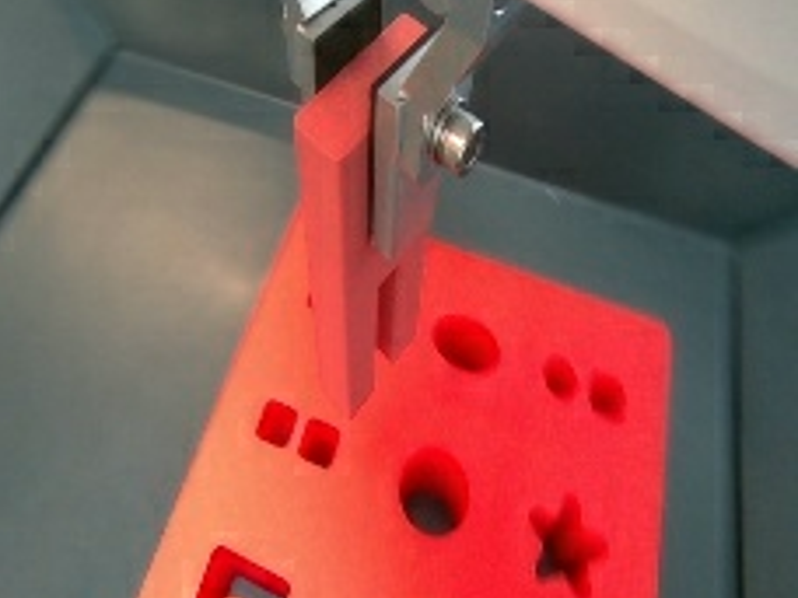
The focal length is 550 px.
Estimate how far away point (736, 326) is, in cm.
36.5
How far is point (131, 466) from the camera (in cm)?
33.9
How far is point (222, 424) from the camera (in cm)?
29.6
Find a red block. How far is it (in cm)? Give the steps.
Pixel: (467, 561)
Edge pixels: (186, 481), (658, 507)
Span in the image = √((658 - 186)² + (507 - 481)²) = 473 px
Real span ≈ 23.8 cm
Distance = focal length · real span / span in the image = 550 · 23.8 / 473 = 27.7 cm
